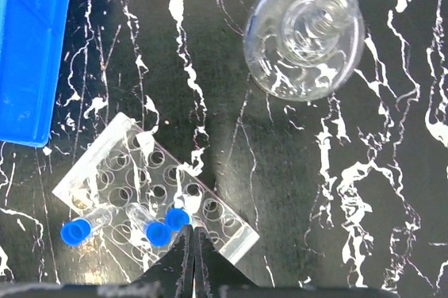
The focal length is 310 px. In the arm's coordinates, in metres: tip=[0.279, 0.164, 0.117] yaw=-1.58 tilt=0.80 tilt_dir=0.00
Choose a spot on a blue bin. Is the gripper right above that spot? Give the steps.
Blue bin: pixel (1, 45)
Where the gripper would land: (196, 208)
Offset right in the image ≈ -0.099 m
Offset up in the image ≈ 0.095 m
Image right, in the arm's axes = (cos(yaw), sin(yaw)) = (cos(-1.58), sin(-1.58)) = (-0.009, -1.000)
Image up, in the arm's axes = (-sin(yaw), cos(yaw)) = (1.000, -0.009)
Move = offset right × image right + offset up × image up = -0.099 × (-0.009, -1.000) + 0.095 × (1.000, -0.009) = (0.096, 0.098) m
Target = tip + move = (0.279, 0.164) + (0.096, 0.098) = (0.375, 0.262) m
Distance to move = √(0.096² + 0.098²) = 0.137 m
Lined up (within 0.02 m)? 0.137 ≥ 0.02, so no
